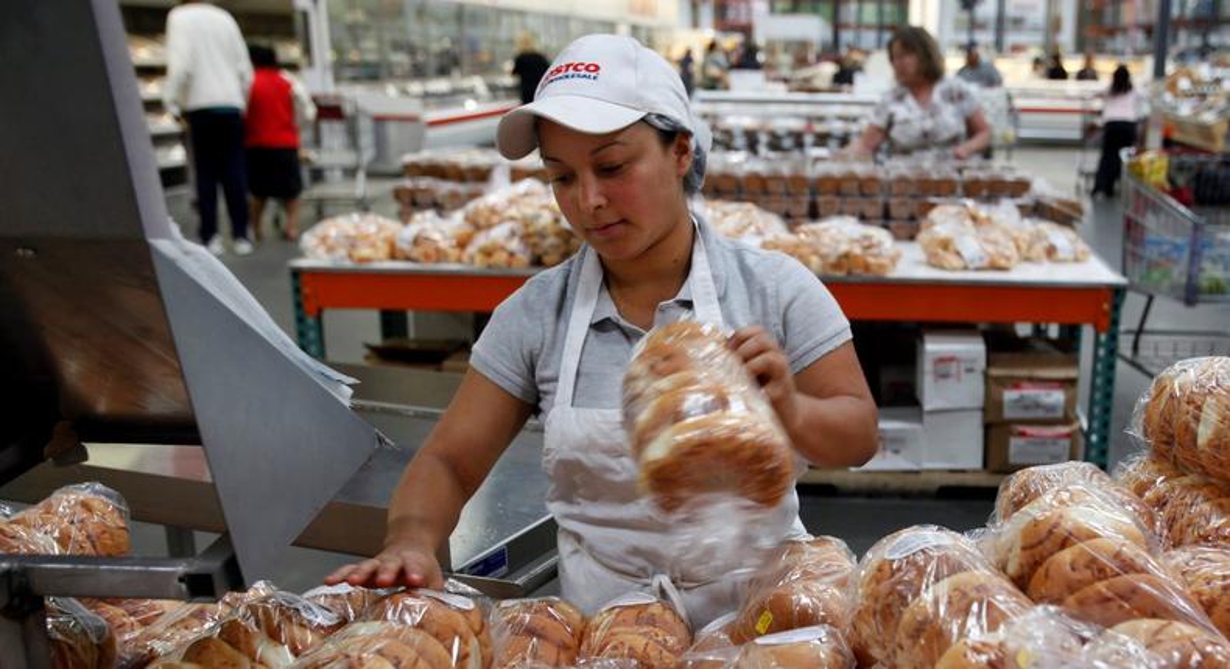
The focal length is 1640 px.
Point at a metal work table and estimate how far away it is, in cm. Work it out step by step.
Location: (857, 299)
Edge pixels: (296, 287), (1118, 318)
Size in pixels = sqrt((1118 - 296)^2 + (318 - 287)^2) = 823 px
True size: about 200.8 cm
Distance from the camera = focal length * true size / size in pixels = 1640 * 200.8 / 823 = 400.1 cm
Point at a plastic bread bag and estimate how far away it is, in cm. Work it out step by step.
Location: (702, 422)
Edge pixels: (645, 336), (763, 507)
Size in pixels = sqrt((763 - 645)^2 + (507 - 336)^2) = 208 px
True size: about 24.4 cm
Distance from the camera = focal length * true size / size in pixels = 1640 * 24.4 / 208 = 192.4 cm
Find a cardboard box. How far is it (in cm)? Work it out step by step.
Location: (1031, 445)
Edge pixels: (987, 450), (1082, 439)
Size in pixels = sqrt((1082 - 987)^2 + (450 - 439)^2) = 96 px
True size: about 24.0 cm
Distance from the camera = focal length * true size / size in pixels = 1640 * 24.0 / 96 = 410.0 cm
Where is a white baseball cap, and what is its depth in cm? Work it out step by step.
Location: (601, 94)
Edge pixels: (500, 119), (682, 81)
Size in pixels = sqrt((682 - 500)^2 + (119 - 81)^2) = 186 px
True size: about 25.3 cm
Distance from the camera = focal length * true size / size in pixels = 1640 * 25.3 / 186 = 223.1 cm
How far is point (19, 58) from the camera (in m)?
1.705
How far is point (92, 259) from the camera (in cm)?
175.2
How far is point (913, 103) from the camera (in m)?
5.469
